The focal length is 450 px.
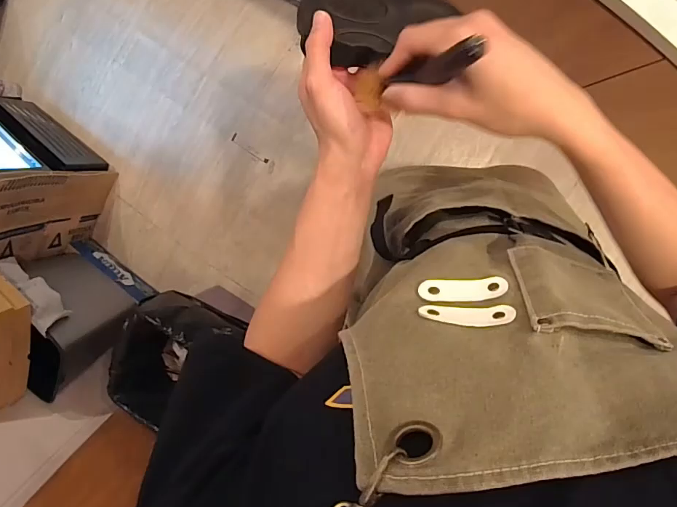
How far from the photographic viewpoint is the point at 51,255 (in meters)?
1.325

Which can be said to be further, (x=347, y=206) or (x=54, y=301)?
(x=54, y=301)

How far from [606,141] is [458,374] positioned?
0.197 m

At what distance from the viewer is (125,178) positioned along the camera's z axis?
1.540 meters

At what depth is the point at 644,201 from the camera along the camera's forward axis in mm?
280

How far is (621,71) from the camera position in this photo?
23.95 inches

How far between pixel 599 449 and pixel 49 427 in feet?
4.097

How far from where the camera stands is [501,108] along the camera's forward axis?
0.279m

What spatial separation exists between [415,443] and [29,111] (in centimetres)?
190.4

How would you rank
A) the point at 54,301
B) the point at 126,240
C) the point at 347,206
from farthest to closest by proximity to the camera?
1. the point at 126,240
2. the point at 54,301
3. the point at 347,206

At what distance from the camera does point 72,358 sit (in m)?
1.030

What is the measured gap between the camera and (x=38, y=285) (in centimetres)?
103.2

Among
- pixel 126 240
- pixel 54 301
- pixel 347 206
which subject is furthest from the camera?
pixel 126 240

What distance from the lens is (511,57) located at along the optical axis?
10.48 inches

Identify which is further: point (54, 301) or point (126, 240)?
point (126, 240)

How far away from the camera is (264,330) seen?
0.418 metres

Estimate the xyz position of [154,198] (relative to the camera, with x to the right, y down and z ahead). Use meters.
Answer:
(-0.676, -0.181, 1.531)

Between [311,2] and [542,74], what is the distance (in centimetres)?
25.1

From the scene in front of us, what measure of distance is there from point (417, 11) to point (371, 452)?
1.375 ft

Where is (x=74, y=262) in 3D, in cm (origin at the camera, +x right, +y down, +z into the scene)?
(-92.8, 5.6, 137.2)

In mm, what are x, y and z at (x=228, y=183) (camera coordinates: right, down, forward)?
(-381, -234, 1502)

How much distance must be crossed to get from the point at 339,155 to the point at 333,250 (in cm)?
8.5
